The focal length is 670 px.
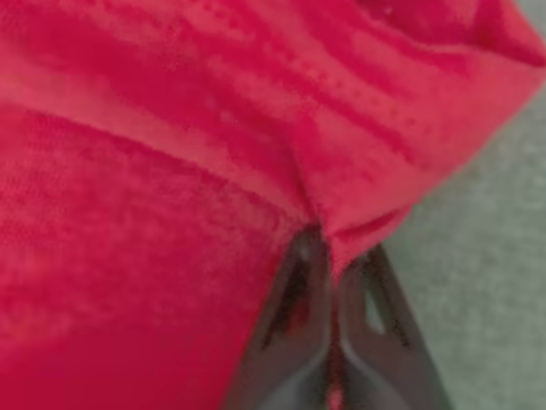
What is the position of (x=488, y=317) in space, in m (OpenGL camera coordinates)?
(0.036, -0.019, -0.106)

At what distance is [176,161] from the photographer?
10.0 centimetres

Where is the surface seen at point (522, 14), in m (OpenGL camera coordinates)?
(0.036, 0.028, -0.094)

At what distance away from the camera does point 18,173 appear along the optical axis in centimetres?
9.9

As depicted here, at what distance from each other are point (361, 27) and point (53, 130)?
4.7cm

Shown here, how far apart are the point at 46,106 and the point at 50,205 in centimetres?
1.4

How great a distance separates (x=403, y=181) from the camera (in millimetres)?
100

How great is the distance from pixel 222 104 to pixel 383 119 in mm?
24

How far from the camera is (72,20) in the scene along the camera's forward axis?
0.318 ft

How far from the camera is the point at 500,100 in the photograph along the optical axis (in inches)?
3.82

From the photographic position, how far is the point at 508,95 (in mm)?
97

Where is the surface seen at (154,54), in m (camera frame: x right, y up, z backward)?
(-0.017, 0.022, -0.098)

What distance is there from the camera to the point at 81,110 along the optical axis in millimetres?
98

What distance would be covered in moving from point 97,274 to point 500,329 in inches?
2.55

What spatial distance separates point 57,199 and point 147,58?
0.02m

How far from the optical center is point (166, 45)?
9.7 centimetres

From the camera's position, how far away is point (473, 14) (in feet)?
0.31
